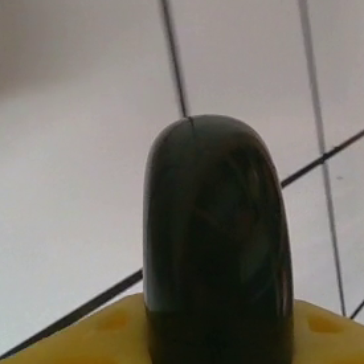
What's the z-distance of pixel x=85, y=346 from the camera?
It's about 0.073 metres away.
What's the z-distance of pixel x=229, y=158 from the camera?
It's about 0.070 metres away.
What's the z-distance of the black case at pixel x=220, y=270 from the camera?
It's about 0.065 metres away.
